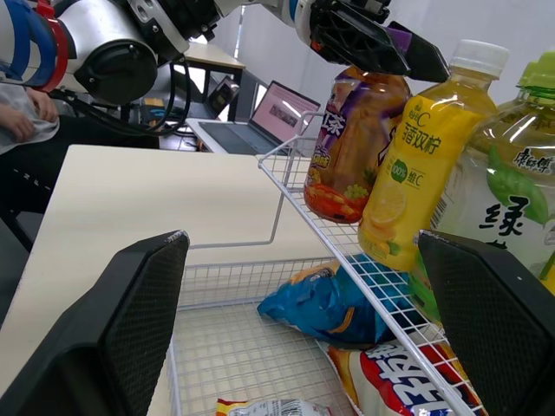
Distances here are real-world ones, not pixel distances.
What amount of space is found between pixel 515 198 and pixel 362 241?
0.118 m

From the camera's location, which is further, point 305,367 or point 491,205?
point 305,367

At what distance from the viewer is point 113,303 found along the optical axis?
0.062 metres

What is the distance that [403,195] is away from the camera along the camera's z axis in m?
0.239

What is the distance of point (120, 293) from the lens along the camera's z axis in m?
0.064

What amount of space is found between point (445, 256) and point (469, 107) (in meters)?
0.164

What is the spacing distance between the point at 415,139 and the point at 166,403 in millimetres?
273

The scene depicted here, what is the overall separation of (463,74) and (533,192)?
95mm

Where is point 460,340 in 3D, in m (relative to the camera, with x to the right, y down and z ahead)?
(0.043, 0.031, 0.080)

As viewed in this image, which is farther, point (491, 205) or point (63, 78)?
point (63, 78)

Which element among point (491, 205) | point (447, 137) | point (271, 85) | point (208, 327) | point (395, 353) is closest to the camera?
point (491, 205)

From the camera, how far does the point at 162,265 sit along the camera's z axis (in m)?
0.079

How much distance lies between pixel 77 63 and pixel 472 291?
1.024 feet

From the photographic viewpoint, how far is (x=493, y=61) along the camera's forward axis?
21.2 cm

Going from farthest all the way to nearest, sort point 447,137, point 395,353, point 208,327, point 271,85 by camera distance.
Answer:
point 271,85 > point 208,327 > point 395,353 > point 447,137

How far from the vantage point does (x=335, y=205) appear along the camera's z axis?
0.947 feet

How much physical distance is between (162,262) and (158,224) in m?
0.425

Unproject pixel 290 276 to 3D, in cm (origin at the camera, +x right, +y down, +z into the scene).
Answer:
(1.3, 8.5, 42.3)

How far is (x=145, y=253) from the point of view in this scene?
0.247 feet

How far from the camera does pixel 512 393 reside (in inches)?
2.52

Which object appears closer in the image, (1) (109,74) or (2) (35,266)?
(1) (109,74)

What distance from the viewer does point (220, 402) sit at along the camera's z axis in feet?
0.863

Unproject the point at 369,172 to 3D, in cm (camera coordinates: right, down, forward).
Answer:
(7.3, -2.9, 27.7)
